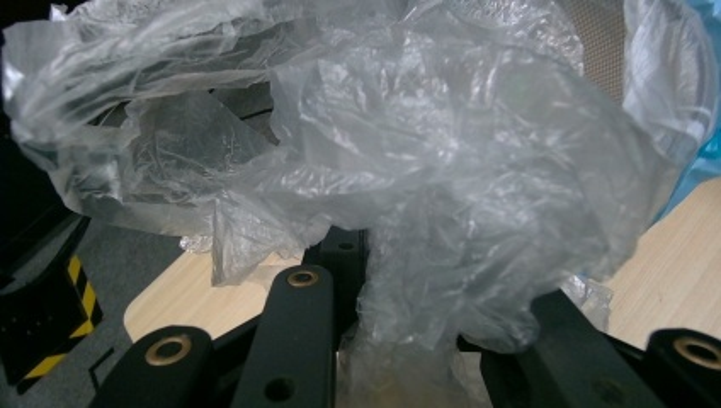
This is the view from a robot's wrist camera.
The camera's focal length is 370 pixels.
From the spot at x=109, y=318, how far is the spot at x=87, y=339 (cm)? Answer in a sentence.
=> The vector from the spot at x=109, y=318 to the spot at x=87, y=339 has a length of 9 centimetres.
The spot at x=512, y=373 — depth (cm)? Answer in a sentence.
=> The z-distance from the camera to the spot at x=512, y=373 is 6 centimetres.
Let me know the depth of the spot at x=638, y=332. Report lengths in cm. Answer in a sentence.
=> The spot at x=638, y=332 lies at roughly 37 centimetres from the camera.
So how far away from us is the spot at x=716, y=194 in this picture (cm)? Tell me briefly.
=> The depth at the spot at x=716, y=194 is 41 centimetres.
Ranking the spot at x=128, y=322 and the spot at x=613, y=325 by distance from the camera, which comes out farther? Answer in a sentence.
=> Of the spot at x=128, y=322 and the spot at x=613, y=325, the one sitting further away is the spot at x=128, y=322.
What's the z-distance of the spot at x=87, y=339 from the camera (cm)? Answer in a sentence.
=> The camera is separated from the spot at x=87, y=339 by 125 centimetres.
